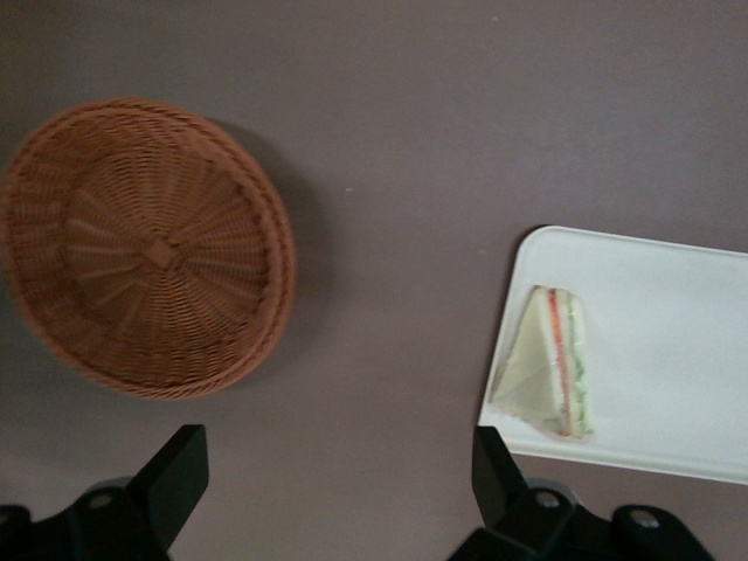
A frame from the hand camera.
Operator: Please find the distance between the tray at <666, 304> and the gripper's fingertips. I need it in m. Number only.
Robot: 0.447
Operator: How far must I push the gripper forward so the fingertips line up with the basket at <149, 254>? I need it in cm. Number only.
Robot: 31.4
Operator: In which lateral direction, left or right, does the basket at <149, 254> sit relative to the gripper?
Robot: left
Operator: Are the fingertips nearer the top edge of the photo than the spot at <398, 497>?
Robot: yes
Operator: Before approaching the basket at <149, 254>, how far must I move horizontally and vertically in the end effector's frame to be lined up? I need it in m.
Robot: 0.222 left, 0.035 up
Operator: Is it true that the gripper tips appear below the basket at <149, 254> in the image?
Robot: yes
